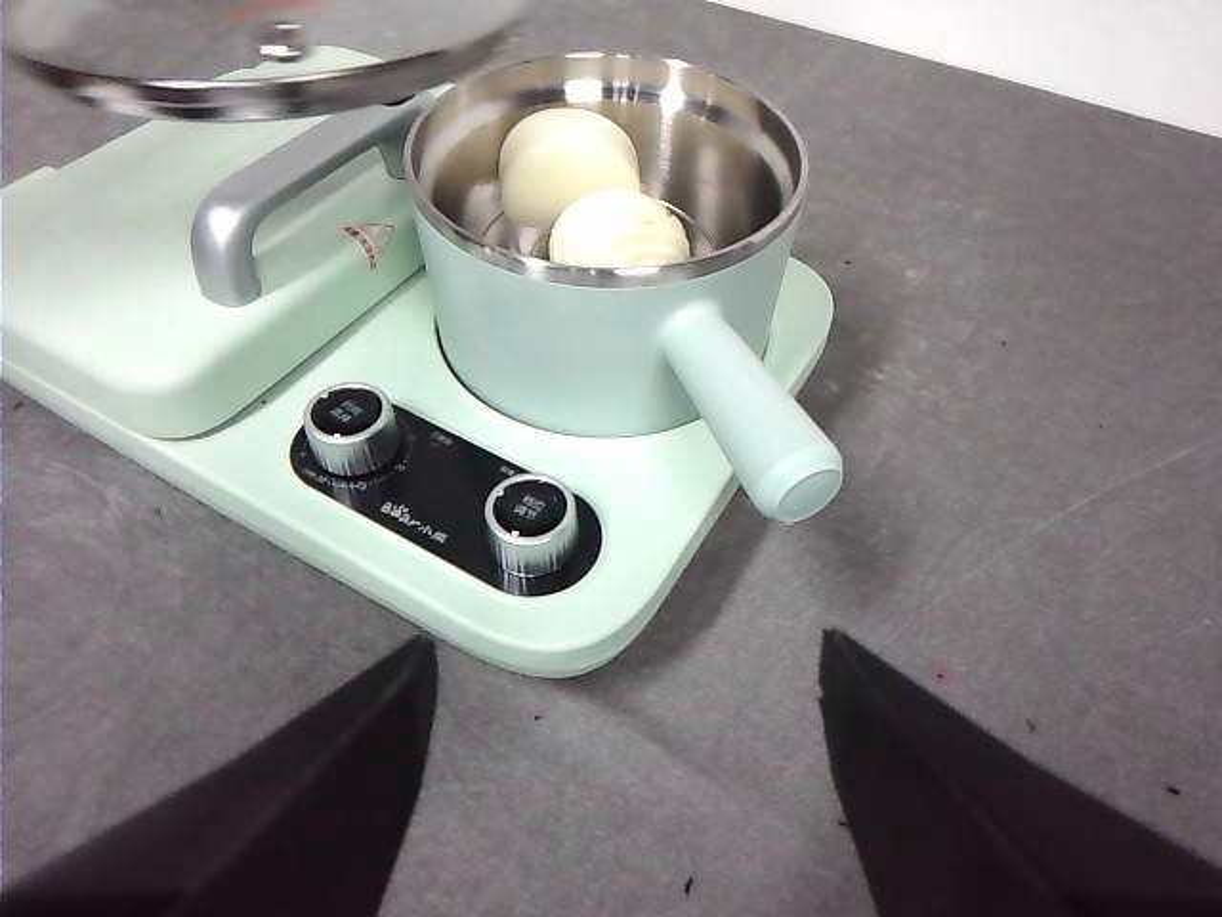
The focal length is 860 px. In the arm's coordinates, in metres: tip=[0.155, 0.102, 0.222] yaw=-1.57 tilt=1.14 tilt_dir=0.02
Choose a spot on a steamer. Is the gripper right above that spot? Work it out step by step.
Steamer: pixel (592, 346)
Spot straight below the gripper: below the picture
Gap right in the picture ~ -0.016 m
Gap up in the picture ~ 0.183 m
Picture right, in the arm's axes = (cos(yaw), sin(yaw)) = (cos(-1.57), sin(-1.57)) = (0.001, -1.000)
Picture up, in the arm's axes = (-sin(yaw), cos(yaw)) = (1.000, 0.001)
Move = gap right * picture right + gap up * picture up = -0.016 * (0.001, -1.000) + 0.183 * (1.000, 0.001) = (0.183, 0.016) m
New position = tip + move = (0.155, 0.102) + (0.183, 0.016) = (0.338, 0.118) m
Length of the move = sqrt(0.183**2 + 0.016**2) = 0.184 m
Lined up (within 0.02 m)? 0.184 >= 0.02, so no
